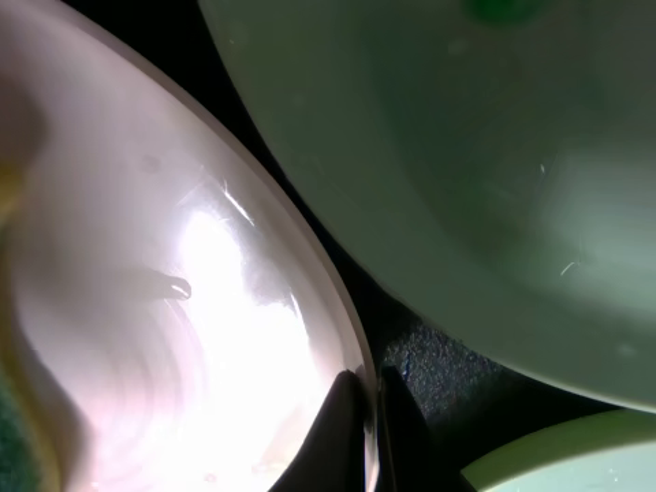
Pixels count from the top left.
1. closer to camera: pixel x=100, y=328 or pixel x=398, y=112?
Pixel x=398, y=112
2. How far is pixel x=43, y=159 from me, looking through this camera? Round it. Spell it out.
Nine centimetres
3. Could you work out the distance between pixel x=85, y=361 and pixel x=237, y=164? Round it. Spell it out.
Seven centimetres
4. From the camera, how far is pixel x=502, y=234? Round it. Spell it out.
Nine centimetres
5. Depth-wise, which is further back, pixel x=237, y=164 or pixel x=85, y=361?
Pixel x=85, y=361
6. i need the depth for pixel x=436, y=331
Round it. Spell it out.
Ten centimetres
